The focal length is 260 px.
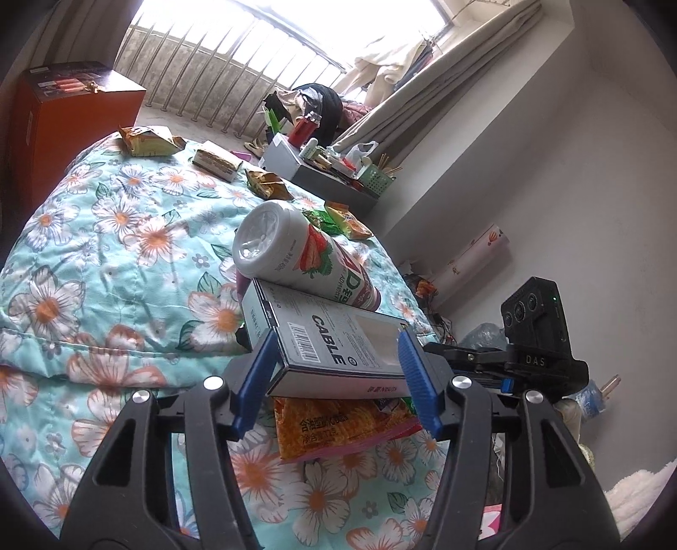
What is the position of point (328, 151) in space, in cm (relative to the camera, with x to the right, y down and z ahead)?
(-5.9, -60.4, 124.0)

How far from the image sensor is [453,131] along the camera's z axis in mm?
1250

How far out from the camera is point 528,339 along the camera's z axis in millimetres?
201

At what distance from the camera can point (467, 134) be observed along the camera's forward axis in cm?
118.9

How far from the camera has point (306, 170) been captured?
103.2cm

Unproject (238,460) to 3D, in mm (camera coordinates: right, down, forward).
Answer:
(-70, 130, 131)

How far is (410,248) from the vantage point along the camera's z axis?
173.4cm

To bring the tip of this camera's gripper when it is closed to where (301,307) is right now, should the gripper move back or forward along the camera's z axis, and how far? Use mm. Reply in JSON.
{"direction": "forward", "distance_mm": 47}

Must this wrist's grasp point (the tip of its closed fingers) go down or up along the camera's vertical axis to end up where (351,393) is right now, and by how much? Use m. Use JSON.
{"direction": "down", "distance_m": 0.049}

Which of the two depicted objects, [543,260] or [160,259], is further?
[543,260]

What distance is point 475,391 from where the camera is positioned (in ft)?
0.221

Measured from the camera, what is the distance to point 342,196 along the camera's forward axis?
1.245 m

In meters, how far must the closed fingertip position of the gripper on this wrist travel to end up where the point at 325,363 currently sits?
0.022

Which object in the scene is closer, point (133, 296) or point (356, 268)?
point (133, 296)

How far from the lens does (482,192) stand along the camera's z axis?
1.592m

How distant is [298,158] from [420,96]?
0.859 meters

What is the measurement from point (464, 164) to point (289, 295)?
146.9 centimetres

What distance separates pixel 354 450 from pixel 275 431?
61mm

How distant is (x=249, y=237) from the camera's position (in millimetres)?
186

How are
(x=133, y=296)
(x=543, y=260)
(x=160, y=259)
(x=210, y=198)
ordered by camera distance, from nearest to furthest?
(x=133, y=296) < (x=160, y=259) < (x=210, y=198) < (x=543, y=260)

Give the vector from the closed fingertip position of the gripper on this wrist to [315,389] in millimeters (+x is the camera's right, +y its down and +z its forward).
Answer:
(-14, 35, 10)

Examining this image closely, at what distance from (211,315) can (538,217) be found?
75.24 inches

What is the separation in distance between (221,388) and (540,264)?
1.866 metres

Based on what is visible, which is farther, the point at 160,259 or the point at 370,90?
the point at 370,90

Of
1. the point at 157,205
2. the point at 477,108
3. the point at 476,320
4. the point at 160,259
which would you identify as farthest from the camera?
the point at 476,320

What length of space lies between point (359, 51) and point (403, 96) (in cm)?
94.8

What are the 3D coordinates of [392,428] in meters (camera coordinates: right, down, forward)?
(0.043, 0.130, 0.180)
